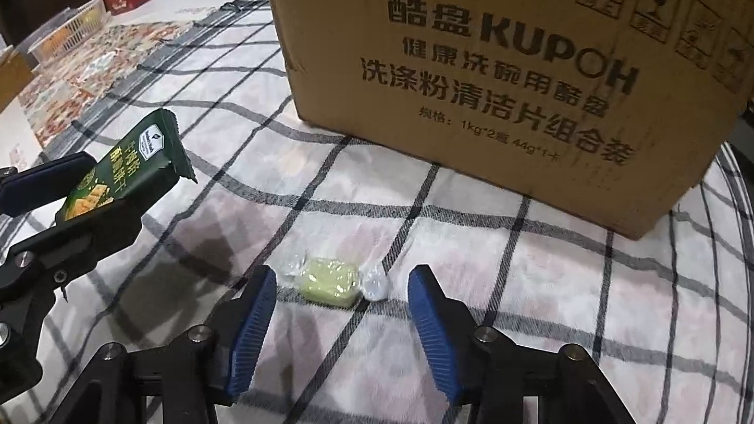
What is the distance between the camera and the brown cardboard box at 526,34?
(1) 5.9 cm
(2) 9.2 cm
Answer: 2
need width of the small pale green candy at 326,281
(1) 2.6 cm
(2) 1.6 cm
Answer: 1
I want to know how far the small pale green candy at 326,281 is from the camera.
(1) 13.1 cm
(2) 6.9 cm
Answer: 1
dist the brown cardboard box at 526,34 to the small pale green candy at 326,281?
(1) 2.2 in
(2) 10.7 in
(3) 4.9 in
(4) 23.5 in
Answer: 3
